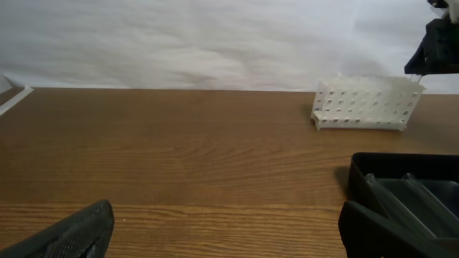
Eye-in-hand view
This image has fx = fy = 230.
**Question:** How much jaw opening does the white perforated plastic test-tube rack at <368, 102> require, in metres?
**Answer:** 0.100m

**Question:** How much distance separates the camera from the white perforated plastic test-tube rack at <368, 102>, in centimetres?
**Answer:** 43.9cm

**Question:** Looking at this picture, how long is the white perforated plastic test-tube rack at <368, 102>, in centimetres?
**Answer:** 18.8cm

